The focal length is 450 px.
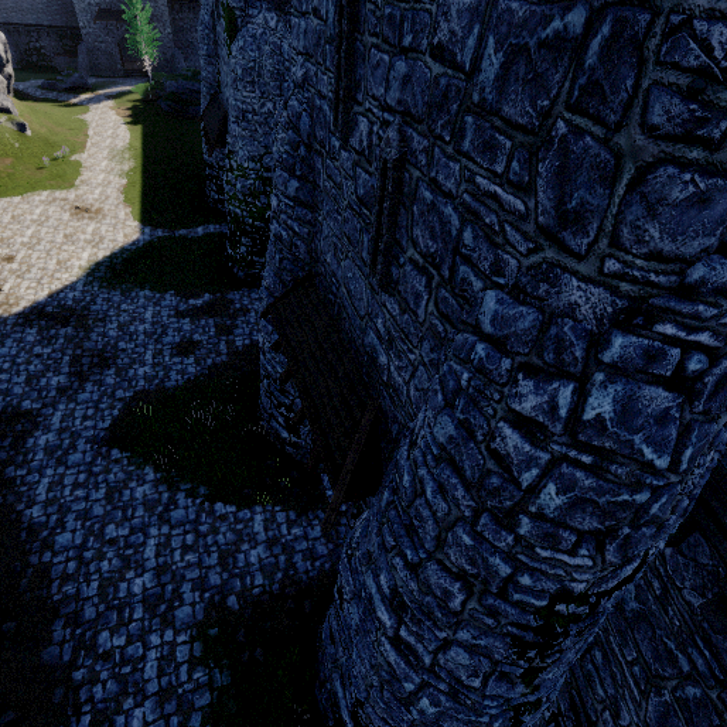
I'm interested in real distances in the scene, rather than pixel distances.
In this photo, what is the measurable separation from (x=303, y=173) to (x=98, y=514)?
10.3 meters

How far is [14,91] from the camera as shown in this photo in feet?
143

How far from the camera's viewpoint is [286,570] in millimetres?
11450

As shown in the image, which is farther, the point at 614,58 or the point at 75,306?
the point at 75,306

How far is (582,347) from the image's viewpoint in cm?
336

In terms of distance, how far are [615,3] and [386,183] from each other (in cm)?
334

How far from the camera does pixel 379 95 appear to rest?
597cm

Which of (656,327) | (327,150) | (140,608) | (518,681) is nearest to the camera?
(656,327)

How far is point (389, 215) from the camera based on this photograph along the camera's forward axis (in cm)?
601

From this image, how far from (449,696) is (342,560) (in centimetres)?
274

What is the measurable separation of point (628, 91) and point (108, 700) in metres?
12.6

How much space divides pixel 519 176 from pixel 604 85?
88cm

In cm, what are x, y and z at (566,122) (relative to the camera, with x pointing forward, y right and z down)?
(321, 140, -166)

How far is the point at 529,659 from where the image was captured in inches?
197

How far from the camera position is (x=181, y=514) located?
12.4m

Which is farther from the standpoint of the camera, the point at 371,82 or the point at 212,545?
the point at 212,545

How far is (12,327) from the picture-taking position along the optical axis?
17.4 meters

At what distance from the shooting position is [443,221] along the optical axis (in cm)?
492

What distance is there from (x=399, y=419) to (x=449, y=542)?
2.40 meters

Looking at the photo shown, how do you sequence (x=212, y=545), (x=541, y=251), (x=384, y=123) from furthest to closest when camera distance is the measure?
(x=212, y=545) > (x=384, y=123) > (x=541, y=251)

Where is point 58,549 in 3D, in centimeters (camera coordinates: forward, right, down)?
(1123, -774, 474)

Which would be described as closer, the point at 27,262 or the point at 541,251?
the point at 541,251

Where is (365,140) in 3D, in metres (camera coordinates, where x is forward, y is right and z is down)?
(6.62, 0.03, -3.18)
